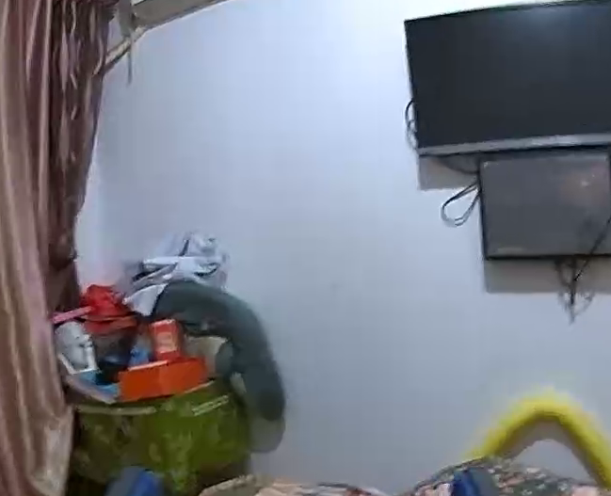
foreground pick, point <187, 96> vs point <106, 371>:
point <106, 371>
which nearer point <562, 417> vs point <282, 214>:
point <562, 417>
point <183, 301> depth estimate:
6.1 feet
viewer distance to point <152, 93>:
7.3 feet
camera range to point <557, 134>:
4.8 feet
